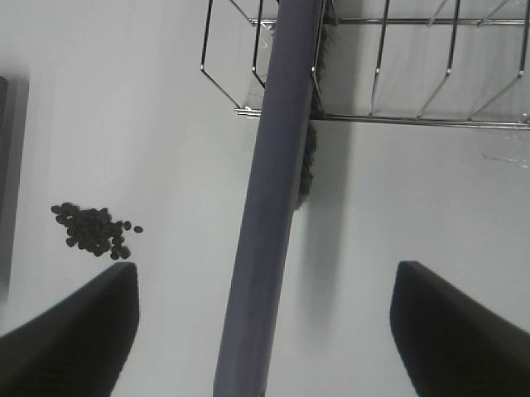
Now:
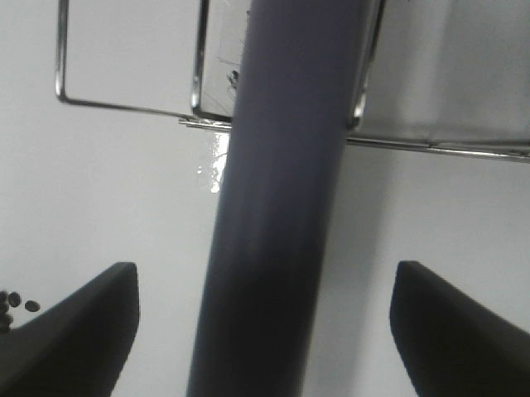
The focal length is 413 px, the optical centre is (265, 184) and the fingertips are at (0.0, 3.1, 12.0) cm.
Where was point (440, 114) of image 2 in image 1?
[376, 101]
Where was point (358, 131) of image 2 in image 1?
[330, 112]
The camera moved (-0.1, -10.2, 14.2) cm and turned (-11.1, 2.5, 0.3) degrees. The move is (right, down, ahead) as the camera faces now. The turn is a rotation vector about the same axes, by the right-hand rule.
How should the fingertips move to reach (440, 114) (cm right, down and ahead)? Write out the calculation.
In image 1: (376, 101)
Lens distortion: small
Corrected for the turn = (376, 101) rotated by (11.1, -2.5, -0.3) degrees = (362, 14)
Parallax in y = 14 - 114 = -100 px
Pixels from centre = 14 - 184 = -170 px
Depth = (focal length * move down - pixels from centre * move ahead) / parallax = (413 * (-10.2) - (-170) * 14.2) / (-100) = (-4212.6 - (-2414)) / (-100) = -1798.6 / (-100) = 18.0 cm
Right of the camera = (x - centre x) * depth / focal length = (440 - 265) * 18.0 / 413 = 7.6 cm
Down from the camera = (y - centre y) * depth / focal length = (114 - 184) * 18.0 / 413 = -3.1 cm
Offset = (right, down, depth) - fingertips = (7.6, -3.1, 18.0) - (0.0, 3.1, 12.0) = (7.6, -6.2, 6.0) cm
Would closing now pinch that exact spot? no
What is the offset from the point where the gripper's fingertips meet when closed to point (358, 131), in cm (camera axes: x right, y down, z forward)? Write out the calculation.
In image 1: (330, 112)
Lens distortion: small
Corrected for the turn = (330, 112) rotated by (11.1, -2.5, -0.3) degrees = (314, 26)
Parallax in y = 26 - 131 = -105 px
Pixels from centre = 26 - 184 = -158 px
Depth = (focal length * move down - pixels from centre * move ahead) / parallax = (413 * (-10.2) - (-158) * 14.2) / (-105) = (-4212.6 - (-2243.6)) / (-105) = -1969 / (-105) = 18.8 cm
Right of the camera = (x - centre x) * depth / focal length = (358 - 265) * 18.8 / 413 = 4.2 cm
Down from the camera = (y - centre y) * depth / focal length = (131 - 184) * 18.8 / 413 = -2.4 cm
Offset = (right, down, depth) - fingertips = (4.2, -2.4, 18.8) - (0.0, 3.1, 12.0) = (4.2, -5.5, 6.8) cm
Would closing now pinch that exact spot? no
